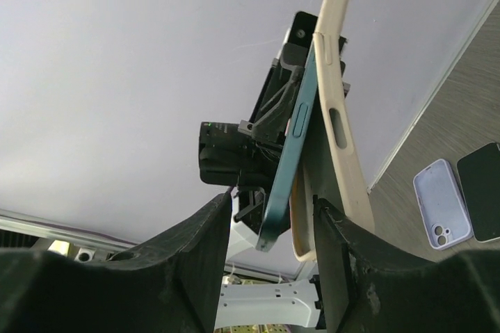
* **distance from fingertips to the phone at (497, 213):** 40.9 cm
